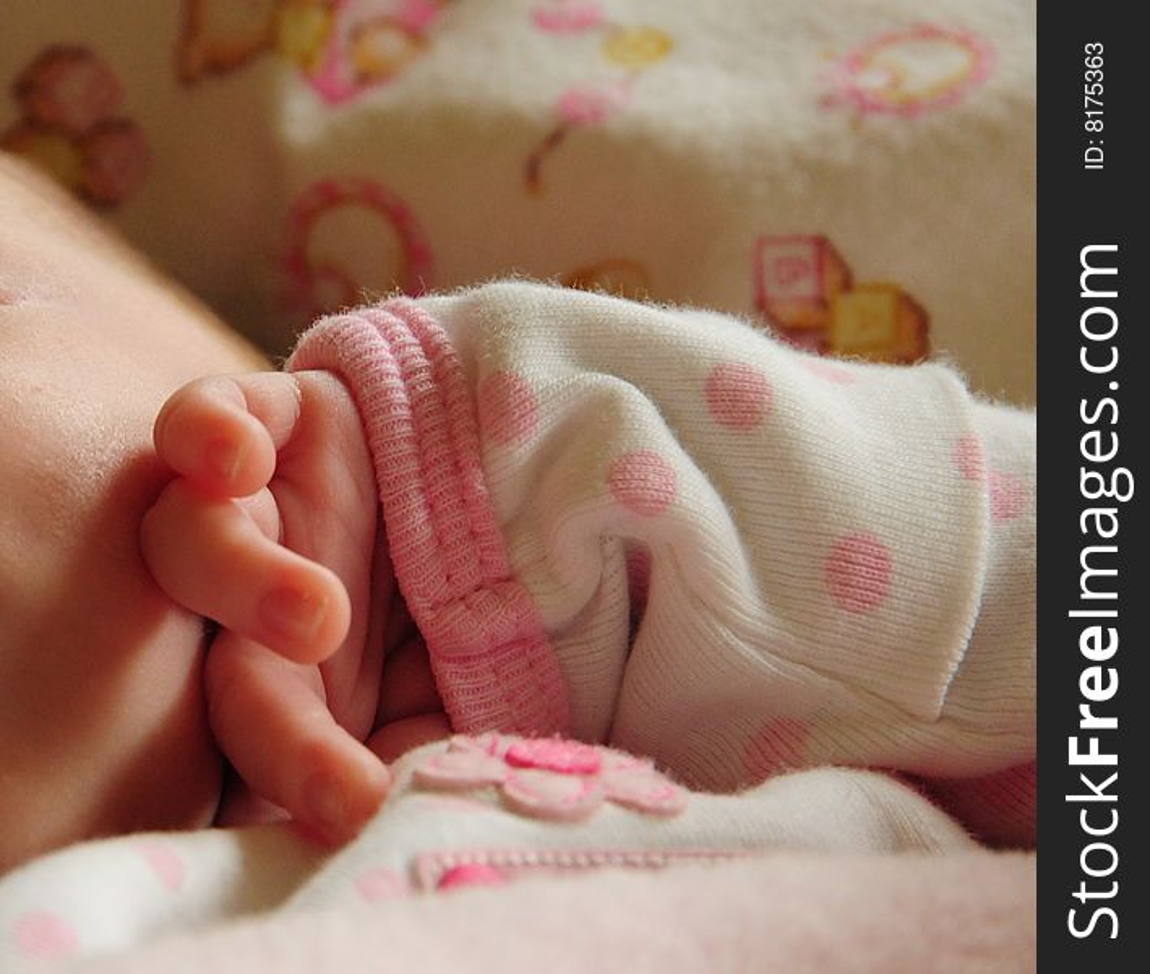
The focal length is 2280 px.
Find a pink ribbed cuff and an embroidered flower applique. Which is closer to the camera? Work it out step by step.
Pink ribbed cuff: at (443, 517), depth ≈ 24.3 cm
Embroidered flower applique: at (552, 776), depth ≈ 21.3 cm
Depths: 21.3 < 24.3
Closer: embroidered flower applique
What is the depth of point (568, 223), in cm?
30.0
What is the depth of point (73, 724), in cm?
21.6
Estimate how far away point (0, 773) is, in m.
0.21
